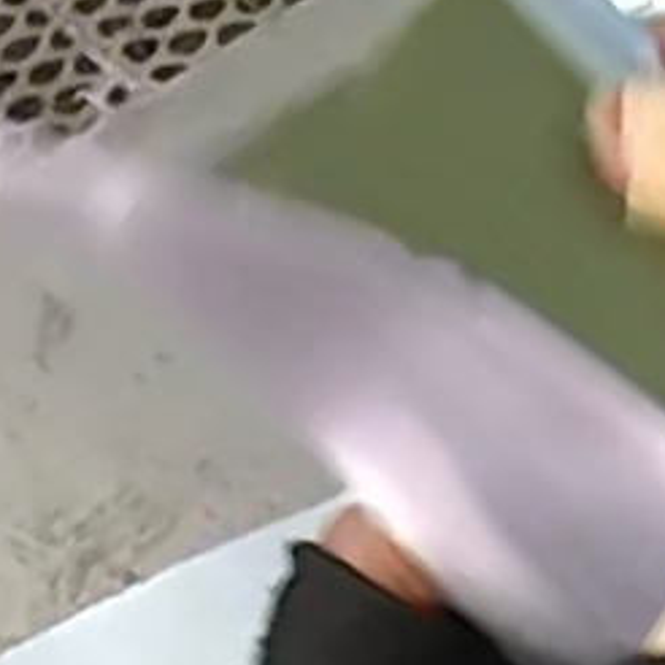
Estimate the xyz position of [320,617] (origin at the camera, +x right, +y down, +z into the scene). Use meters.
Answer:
(-0.001, 0.035, 0.216)

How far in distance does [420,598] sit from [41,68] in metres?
0.313

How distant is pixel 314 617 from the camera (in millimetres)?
216

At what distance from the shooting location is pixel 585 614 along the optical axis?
216 mm

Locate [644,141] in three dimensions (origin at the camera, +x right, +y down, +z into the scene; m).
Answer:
(0.038, -0.023, 0.204)

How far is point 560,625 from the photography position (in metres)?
0.218

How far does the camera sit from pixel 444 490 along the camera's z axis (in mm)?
215

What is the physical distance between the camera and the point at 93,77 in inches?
19.32

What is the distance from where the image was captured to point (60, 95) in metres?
0.489

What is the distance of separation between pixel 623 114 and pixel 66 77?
0.313 metres

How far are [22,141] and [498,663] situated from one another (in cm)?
29.3

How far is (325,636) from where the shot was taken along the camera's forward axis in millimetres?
214

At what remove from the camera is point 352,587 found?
0.218m

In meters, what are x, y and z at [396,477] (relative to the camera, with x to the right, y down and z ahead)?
(0.008, 0.018, 0.216)

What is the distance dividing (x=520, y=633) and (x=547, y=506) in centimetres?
2.2

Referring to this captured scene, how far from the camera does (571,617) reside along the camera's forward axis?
21.7cm
